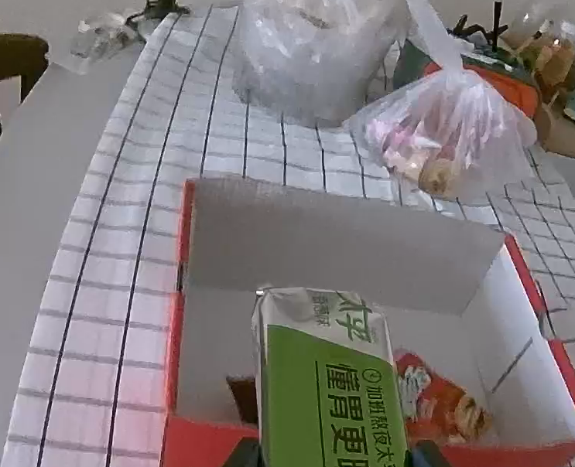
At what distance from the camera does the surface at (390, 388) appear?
I'd estimate 14.4 centimetres.
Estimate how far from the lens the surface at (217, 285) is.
The camera is 50.2 centimetres from the surface at (217, 285).
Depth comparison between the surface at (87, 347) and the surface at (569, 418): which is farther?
Farther: the surface at (87, 347)
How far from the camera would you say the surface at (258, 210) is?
The camera is 46.0 centimetres from the surface at (258, 210).
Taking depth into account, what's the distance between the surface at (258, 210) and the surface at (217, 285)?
8.5 centimetres or so.
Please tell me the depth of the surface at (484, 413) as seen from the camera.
Close to 42.7 centimetres.
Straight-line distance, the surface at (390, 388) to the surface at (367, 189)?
I get 55.6 centimetres.
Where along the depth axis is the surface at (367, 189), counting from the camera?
Roughly 68.8 centimetres.
